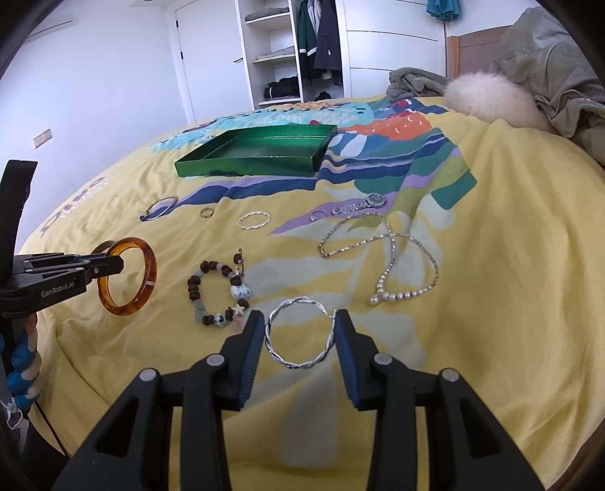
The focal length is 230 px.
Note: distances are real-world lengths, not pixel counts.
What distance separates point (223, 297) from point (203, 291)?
23mm

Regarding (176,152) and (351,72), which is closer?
(176,152)

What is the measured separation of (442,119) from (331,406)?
0.50m

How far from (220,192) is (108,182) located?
62.0cm

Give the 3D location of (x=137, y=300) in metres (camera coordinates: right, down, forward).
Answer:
(-0.137, 0.039, 0.159)

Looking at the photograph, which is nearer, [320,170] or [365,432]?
[365,432]

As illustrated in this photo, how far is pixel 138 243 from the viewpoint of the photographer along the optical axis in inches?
7.00

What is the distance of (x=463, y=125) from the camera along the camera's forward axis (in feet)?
0.89

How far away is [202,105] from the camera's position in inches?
81.03

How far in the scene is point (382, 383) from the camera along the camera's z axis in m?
0.07

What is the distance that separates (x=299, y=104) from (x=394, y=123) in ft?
2.52

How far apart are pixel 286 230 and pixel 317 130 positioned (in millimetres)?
359

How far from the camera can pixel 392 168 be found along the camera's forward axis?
317 mm

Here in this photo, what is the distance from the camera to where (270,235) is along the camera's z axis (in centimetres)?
24.2

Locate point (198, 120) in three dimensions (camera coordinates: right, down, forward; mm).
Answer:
(-1188, -1568, 2204)

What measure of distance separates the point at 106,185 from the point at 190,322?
740 mm

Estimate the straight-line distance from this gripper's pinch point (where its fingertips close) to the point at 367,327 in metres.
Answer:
0.05

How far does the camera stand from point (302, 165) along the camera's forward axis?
1.102ft

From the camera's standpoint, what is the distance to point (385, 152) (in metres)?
0.36

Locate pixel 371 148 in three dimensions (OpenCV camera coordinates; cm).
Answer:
(13.2, -19.6, 38.3)

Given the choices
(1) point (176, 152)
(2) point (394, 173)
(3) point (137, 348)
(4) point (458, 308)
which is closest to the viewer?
(4) point (458, 308)

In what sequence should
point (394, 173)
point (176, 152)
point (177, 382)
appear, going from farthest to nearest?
point (176, 152) → point (394, 173) → point (177, 382)

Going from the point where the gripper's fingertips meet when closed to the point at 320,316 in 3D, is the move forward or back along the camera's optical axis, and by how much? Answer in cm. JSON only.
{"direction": "forward", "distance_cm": 4.0}

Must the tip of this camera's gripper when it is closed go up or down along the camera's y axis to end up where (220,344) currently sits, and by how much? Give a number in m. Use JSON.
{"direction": "down", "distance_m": 0.033}

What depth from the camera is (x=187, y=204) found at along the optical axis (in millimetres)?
329

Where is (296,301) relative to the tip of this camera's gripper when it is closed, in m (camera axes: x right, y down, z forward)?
(-0.004, 0.001, 0.053)

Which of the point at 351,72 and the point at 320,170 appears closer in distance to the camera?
the point at 320,170
